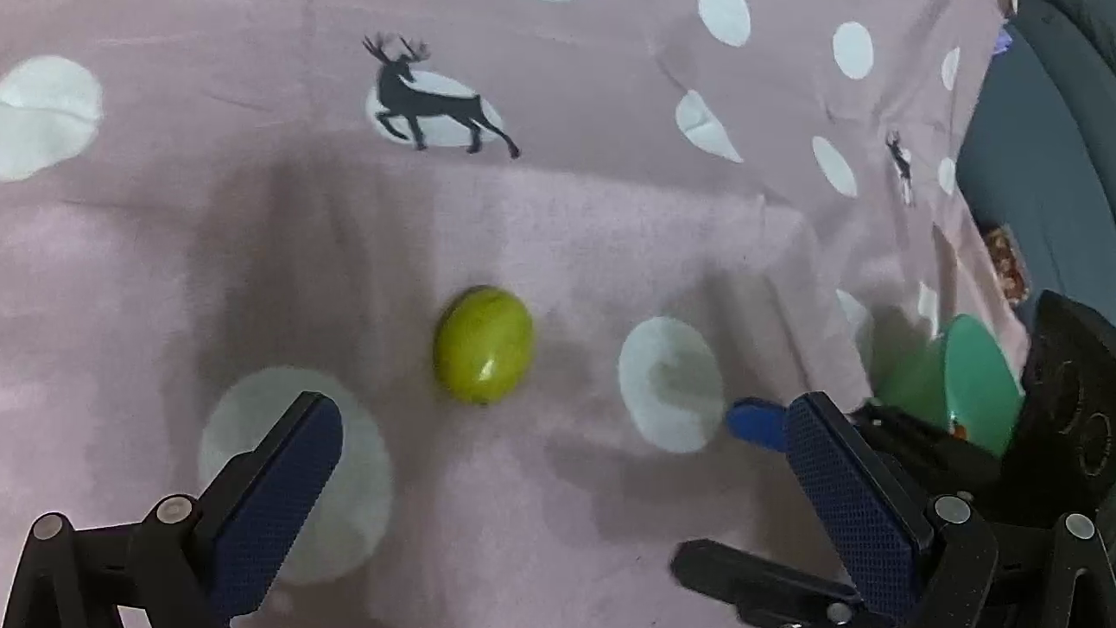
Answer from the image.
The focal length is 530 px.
Operator: Does the small yellow-green fruit at (x=485, y=335) surpass 8 centimetres in width?
(A) Yes
(B) No
Robot: B
Operator: Can you tell me whether the pink spotted cloth at (x=155, y=214) or the printed deer at (x=399, y=101) is closer to the camera?
(A) the printed deer
(B) the pink spotted cloth
Robot: B
